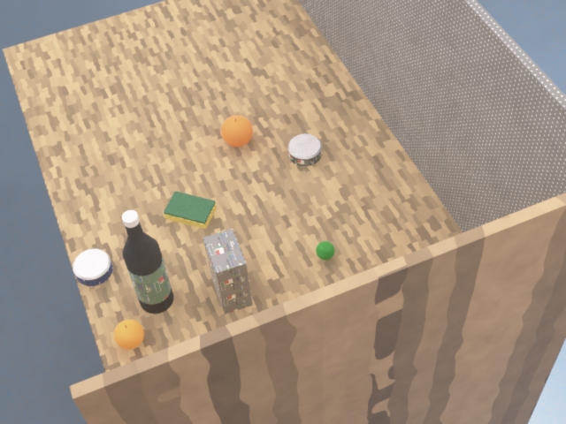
### Say which is nearer to the lens: the can at (93, 267) or pixel (202, 345). Answer in a sentence.
Comparing the can at (93, 267) and pixel (202, 345), the smaller distance from the camera belongs to pixel (202, 345).

### does the bottle at (146, 267) exceed 4 m in distance from the camera
Yes or no?
No.

### Tell me how far into the scene the sponge at (190, 209) sits, measured from the camera. Answer in a sentence.
Measured from the camera, the sponge at (190, 209) is 1.94 m away.

### i need the depth for pixel (386, 121)
Tell me briefly.
Pixel (386, 121) has a depth from the camera of 2.10 m.

### Could you work out the distance between the sponge at (190, 209) and the box at (228, 270)? Answer in a sentence.
Measured point to point, the sponge at (190, 209) and the box at (228, 270) are 0.32 m apart.

### I need to know if pixel (197, 211) is closer than 3 m to the camera. Yes or no?
Yes.

### depth of the box at (228, 270)
Tell me briefly.
The depth at the box at (228, 270) is 1.67 m.

### distance from pixel (197, 211) to the bottle at (146, 267)? Answer in a sentence.
The direct distance between pixel (197, 211) and the bottle at (146, 267) works out to 0.31 m.

